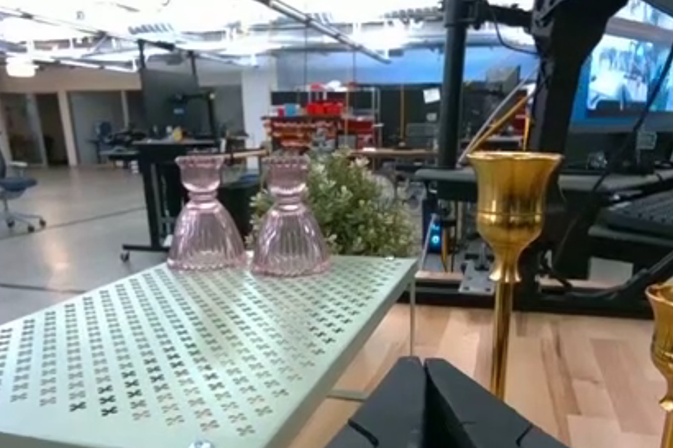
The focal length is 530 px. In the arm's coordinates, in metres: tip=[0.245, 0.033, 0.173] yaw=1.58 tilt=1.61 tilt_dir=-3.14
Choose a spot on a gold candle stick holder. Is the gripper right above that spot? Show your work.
Gold candle stick holder: pixel (514, 174)
Spot straight below the gripper: below the picture
Error right in the picture ~ 0.037 m
Error up in the picture ~ 0.081 m
Picture right, in the arm's axes = (cos(yaw), sin(yaw)) = (cos(1.58), sin(1.58)) = (-0.009, 1.000)
Picture up, in the arm's axes = (-sin(yaw), cos(yaw)) = (-1.000, -0.009)
Move = error right * picture right + error up * picture up = 0.037 * (-0.009, 1.000) + 0.081 * (-1.000, -0.009) = (-0.081, 0.036) m
Goal = tip + move = (0.245, 0.033) + (-0.081, 0.036) = (0.164, 0.069) m
Distance to move = sqrt((-0.081)**2 + 0.036**2) = 0.089 m
Lined up (within 0.02 m)? 0.089 >= 0.02, so no
